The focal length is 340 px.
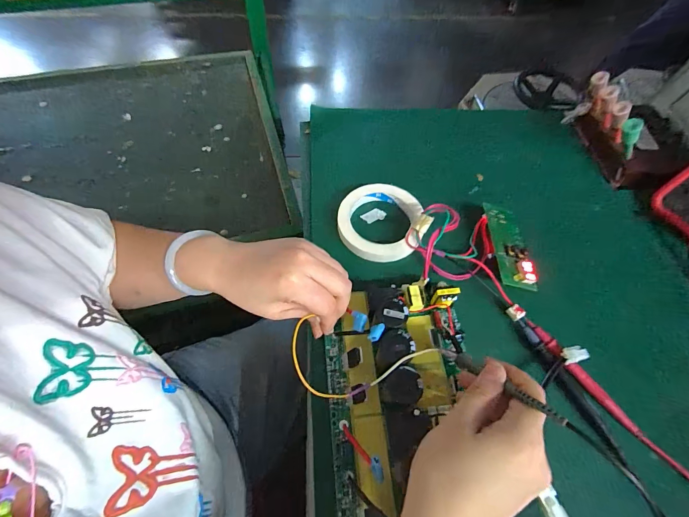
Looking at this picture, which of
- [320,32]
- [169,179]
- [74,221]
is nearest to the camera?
[74,221]

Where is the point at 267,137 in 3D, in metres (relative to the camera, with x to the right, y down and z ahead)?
(-0.145, -0.228, 0.638)

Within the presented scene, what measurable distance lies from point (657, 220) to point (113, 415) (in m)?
0.61

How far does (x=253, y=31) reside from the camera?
753 millimetres

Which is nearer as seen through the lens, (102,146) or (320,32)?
(102,146)

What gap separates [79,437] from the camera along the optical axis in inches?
8.68

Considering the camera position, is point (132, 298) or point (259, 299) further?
point (132, 298)

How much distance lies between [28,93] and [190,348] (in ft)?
2.13

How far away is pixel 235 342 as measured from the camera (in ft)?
1.81

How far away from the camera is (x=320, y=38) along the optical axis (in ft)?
6.64

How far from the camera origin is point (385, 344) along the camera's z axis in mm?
290

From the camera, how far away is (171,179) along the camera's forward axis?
1.979 ft

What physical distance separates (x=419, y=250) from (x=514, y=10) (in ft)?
8.41

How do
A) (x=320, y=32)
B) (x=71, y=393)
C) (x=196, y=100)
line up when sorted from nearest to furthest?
(x=71, y=393) < (x=196, y=100) < (x=320, y=32)

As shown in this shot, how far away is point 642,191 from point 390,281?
1.208 feet

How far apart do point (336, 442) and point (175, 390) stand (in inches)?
5.77

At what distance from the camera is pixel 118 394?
24.3 centimetres

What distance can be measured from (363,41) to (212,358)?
2.04 metres

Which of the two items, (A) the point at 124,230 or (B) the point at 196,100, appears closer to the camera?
(A) the point at 124,230

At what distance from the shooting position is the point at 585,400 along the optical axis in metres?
0.32

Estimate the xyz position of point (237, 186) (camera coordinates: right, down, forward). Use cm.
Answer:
(-19.1, -12.8, 60.5)

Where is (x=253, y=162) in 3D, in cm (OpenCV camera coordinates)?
(-17.0, -17.9, 63.3)

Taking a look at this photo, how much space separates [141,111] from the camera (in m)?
0.69
